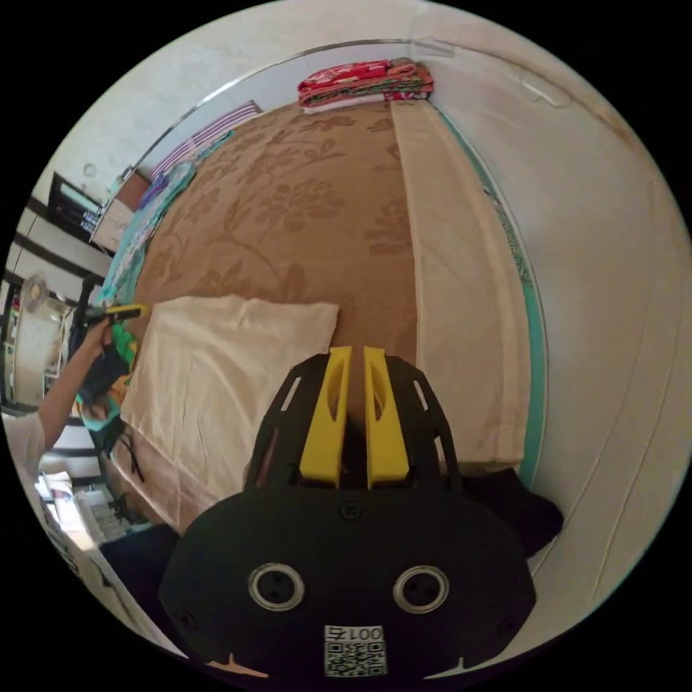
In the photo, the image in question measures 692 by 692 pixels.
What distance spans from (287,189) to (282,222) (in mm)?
132

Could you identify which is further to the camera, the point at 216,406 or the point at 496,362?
the point at 216,406

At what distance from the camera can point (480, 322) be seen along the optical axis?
0.242 metres

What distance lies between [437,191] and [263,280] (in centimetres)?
38.7

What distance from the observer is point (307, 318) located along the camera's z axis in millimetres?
320

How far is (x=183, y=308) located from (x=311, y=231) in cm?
38.8

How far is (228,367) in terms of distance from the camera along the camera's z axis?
349 millimetres

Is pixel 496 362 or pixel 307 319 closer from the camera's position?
pixel 496 362

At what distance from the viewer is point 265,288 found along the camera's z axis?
1.174 feet

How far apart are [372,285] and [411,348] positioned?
114mm

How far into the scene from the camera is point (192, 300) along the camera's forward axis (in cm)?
41.9

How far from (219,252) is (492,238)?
60.3 cm

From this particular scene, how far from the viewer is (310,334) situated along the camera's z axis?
315 millimetres

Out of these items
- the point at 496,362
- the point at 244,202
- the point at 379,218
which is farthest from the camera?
the point at 244,202

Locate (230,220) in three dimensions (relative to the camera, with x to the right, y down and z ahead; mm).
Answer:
(-331, -373, 443)

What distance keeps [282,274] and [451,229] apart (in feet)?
1.026

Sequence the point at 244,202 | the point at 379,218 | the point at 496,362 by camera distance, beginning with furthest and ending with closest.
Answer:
the point at 244,202, the point at 379,218, the point at 496,362

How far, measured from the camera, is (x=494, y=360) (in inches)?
8.97

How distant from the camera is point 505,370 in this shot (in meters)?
0.220

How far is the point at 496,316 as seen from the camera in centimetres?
23.6

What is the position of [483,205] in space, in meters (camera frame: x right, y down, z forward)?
(0.255, -0.276, 0.267)

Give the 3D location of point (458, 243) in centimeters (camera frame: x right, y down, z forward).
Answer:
(17.8, -17.7, 27.0)

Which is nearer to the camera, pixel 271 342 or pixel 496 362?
pixel 496 362
